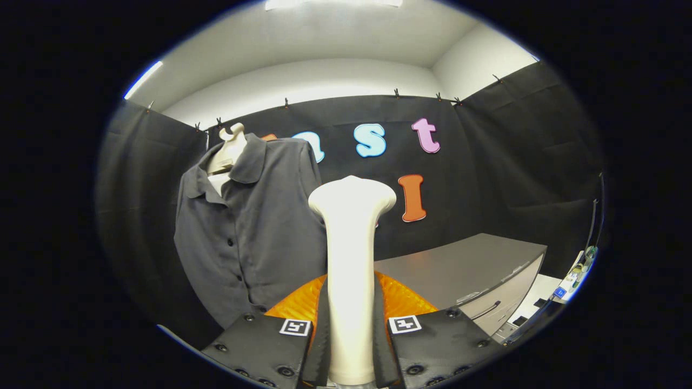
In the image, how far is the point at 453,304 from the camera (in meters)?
0.252

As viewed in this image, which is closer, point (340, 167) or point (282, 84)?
point (340, 167)

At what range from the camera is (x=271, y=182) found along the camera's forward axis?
0.352 m

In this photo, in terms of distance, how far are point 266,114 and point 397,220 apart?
49.52 inches

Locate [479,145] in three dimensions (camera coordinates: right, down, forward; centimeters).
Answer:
(100.3, -50.5, 104.2)

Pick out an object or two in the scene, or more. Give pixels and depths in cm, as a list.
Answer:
- cream garment steamer (351,259): 11.8 cm
- mannequin (230,148): 37.4 cm
- grey shirt (254,227): 33.5 cm

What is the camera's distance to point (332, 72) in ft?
4.753

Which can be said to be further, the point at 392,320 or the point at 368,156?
the point at 368,156

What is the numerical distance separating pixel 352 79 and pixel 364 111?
34.23 inches

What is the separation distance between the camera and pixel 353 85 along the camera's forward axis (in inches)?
56.96

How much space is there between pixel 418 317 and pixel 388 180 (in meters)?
1.051

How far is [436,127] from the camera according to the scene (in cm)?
111.3

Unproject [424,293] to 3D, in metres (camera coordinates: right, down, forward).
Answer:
(0.161, 0.231, 0.314)

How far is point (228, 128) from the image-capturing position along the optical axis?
3.348ft

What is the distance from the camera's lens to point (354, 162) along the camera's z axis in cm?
106.4

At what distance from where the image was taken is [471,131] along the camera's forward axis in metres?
1.083

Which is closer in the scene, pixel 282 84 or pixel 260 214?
pixel 260 214

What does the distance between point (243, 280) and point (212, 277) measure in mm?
110
